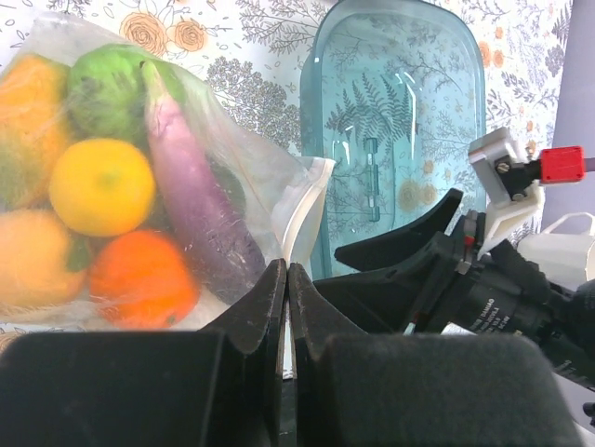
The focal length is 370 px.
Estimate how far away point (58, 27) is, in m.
0.279
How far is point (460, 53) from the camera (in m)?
0.531
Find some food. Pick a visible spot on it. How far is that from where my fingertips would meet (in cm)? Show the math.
Where the fingertips would meet: at (286, 271), depth ≈ 14.9 cm
Food: at (143, 288), depth ≈ 23.9 cm
Forward = object depth − fingertip depth = 23.9 − 14.9 = 9.0 cm
Right of the fingertips ≈ -9.5 cm
Down from the fingertips ≈ 2.2 cm
Distance = √(forward² + right² + down²) = √(9.0² + (-9.5)² + 2.2²) = 13.3 cm
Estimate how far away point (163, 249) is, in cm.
24.2
